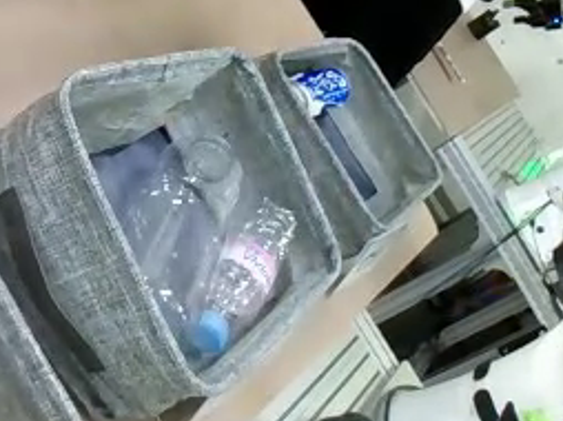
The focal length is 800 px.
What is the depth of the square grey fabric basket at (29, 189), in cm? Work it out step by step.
Physical size ≈ 22.5 cm
Opposite edges: (77, 74), (238, 378)
Size in the image = sqrt((238 - 77)^2 + (378 - 74)^2) = 344 px
Depth = focal length * physical size / size in the image = 800 * 22.5 / 344 = 52.3 cm
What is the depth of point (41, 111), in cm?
47.2
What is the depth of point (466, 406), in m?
0.952
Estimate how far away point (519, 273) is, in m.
1.819
